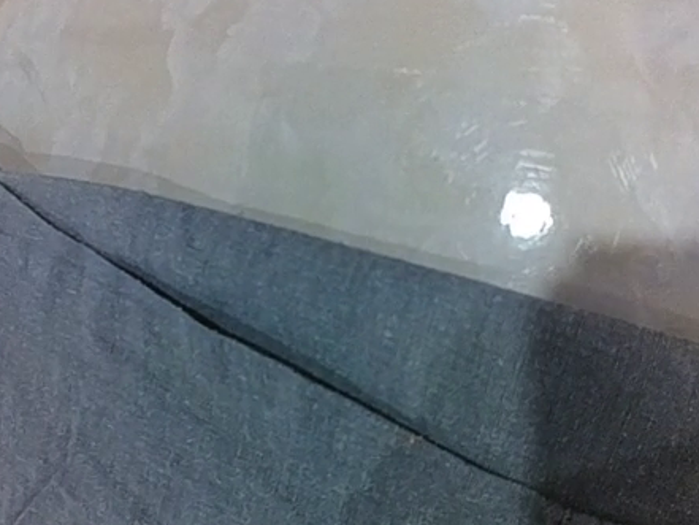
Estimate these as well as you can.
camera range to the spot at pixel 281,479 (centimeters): 10.0
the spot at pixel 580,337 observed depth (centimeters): 8.3
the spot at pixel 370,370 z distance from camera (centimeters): 9.8
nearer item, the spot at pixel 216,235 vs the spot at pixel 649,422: spot at pixel 649,422
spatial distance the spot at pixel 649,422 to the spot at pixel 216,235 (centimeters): 9.1
